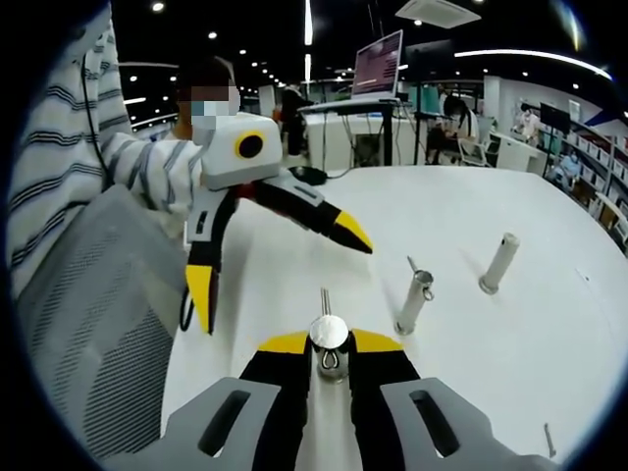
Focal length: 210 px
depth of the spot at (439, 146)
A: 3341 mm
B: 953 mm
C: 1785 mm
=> C
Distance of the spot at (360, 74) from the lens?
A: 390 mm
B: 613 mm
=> B
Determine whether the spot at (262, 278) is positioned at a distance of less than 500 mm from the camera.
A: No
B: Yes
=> B
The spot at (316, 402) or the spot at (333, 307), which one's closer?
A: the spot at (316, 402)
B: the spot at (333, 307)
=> A
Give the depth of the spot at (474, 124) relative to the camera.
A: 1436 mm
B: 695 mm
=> A
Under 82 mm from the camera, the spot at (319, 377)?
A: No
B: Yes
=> A
